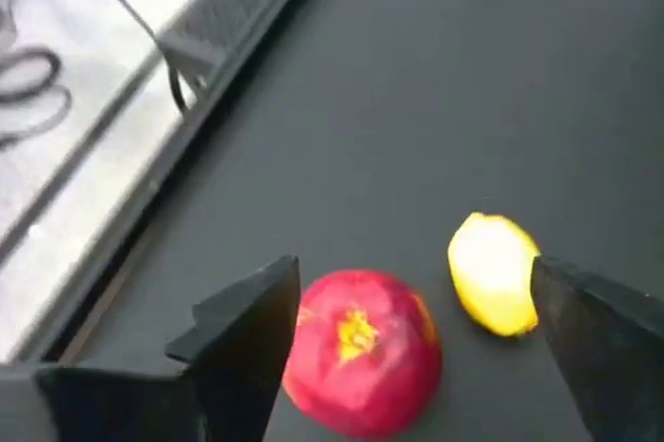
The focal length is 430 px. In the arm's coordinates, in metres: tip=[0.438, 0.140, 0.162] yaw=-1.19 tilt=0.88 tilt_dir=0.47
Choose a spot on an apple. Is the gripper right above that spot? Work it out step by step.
Apple: at (359, 371)
Where the gripper would land: (426, 352)
Error right in the image ~ -0.027 m
Error up in the image ~ -0.009 m
Image right, in the arm's axes = (cos(yaw), sin(yaw)) = (cos(-1.19), sin(-1.19)) = (0.372, -0.928)
Image up, in the arm's axes = (-sin(yaw), cos(yaw)) = (0.928, 0.372)
Move = error right * image right + error up * image up = -0.027 * (0.372, -0.928) + (-0.009) * (0.928, 0.372) = (-0.018, 0.022) m
New position = tip + move = (0.438, 0.140) + (-0.018, 0.022) = (0.420, 0.162) m
Length of the move = sqrt((-0.018)**2 + 0.022**2) = 0.028 m
Lined up (within 0.02 m)? 0.028 >= 0.02, so no
